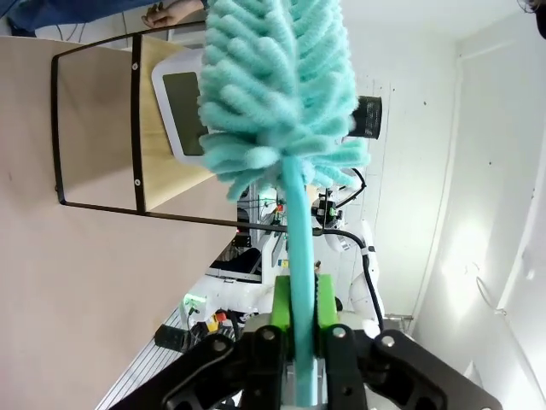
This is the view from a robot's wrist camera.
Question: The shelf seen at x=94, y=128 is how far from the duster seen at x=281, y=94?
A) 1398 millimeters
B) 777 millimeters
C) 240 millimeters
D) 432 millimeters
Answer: D)

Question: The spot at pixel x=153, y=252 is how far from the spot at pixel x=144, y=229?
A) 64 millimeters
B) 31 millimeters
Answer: A)

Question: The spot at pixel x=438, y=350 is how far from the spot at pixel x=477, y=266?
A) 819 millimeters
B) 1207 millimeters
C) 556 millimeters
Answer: B)

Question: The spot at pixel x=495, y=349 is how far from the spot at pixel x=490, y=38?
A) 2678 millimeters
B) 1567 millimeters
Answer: A)

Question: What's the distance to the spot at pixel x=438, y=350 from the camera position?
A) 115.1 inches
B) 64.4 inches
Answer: A)

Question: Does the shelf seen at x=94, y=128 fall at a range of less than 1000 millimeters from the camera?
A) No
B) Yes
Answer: B)

